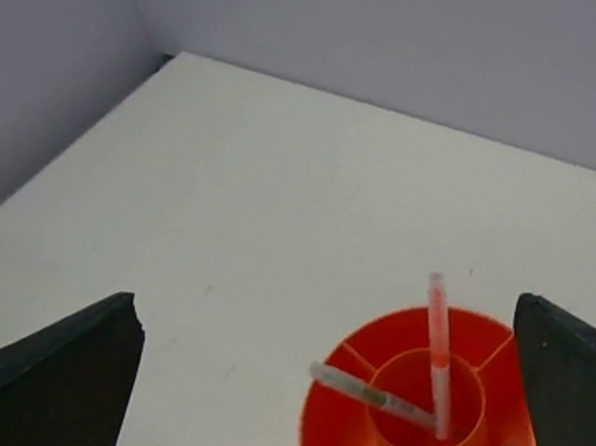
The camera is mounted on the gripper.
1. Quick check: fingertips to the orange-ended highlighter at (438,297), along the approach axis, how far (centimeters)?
10.8 centimeters
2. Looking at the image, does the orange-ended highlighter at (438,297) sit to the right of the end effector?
Yes
